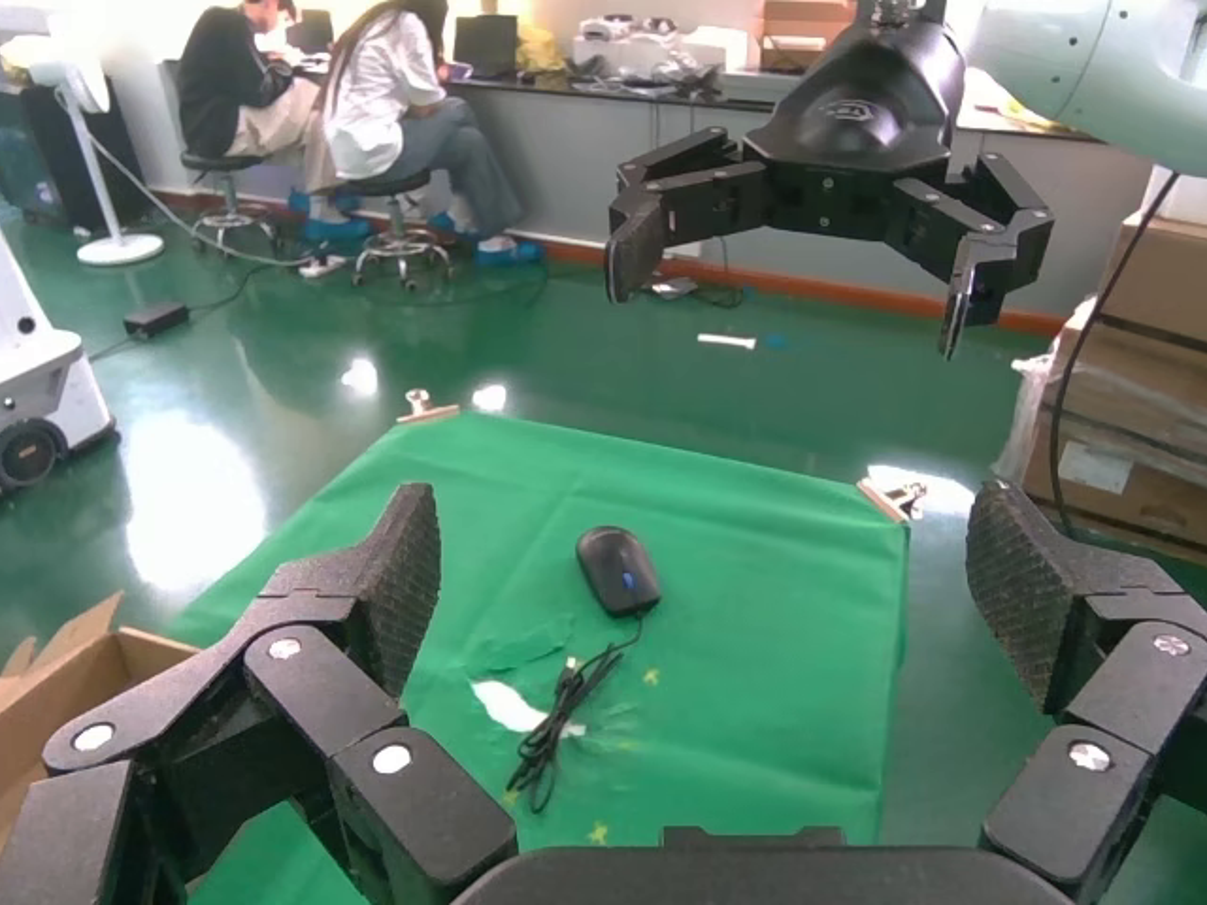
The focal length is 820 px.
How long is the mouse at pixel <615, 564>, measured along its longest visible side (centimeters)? 8.8 cm.
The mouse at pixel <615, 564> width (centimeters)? 5.8 cm.
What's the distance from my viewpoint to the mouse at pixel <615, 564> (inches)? 28.5 in.
